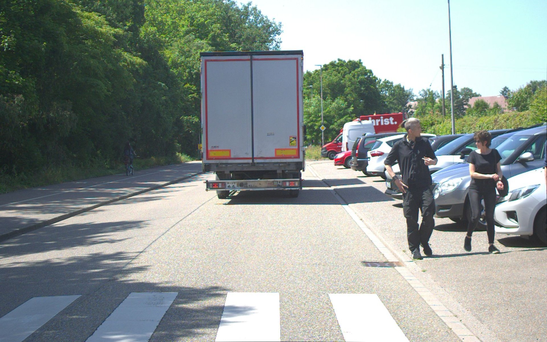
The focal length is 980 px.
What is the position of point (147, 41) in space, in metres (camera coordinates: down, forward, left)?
(-9.28, 72.23, 9.21)

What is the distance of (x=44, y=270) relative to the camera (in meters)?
12.7

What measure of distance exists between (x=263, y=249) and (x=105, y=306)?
5.13 m

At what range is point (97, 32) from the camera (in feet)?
164

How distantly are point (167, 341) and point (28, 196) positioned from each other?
24.1 m

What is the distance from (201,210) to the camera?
2240cm

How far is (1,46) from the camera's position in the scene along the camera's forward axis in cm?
3770

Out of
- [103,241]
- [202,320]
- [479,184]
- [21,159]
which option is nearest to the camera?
[202,320]

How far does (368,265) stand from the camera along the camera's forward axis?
12.7 metres

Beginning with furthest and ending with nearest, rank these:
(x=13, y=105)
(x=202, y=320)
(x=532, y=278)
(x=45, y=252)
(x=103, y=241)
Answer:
(x=13, y=105) → (x=103, y=241) → (x=45, y=252) → (x=532, y=278) → (x=202, y=320)

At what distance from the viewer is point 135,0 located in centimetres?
6484

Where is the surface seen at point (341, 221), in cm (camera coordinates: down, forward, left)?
(105, 1917, -137)

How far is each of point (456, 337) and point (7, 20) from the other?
4097 cm

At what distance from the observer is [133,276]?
11436 mm

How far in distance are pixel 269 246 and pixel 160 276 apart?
138 inches

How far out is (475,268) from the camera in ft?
38.5

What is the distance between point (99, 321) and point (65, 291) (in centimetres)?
217

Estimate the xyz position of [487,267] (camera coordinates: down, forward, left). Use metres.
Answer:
(1.19, 11.67, -2.58)

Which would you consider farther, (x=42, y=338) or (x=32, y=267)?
(x=32, y=267)

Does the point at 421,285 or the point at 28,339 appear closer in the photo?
the point at 28,339

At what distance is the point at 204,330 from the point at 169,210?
15.1m

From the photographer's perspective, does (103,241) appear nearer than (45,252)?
No

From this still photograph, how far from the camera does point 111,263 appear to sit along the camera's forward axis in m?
12.8
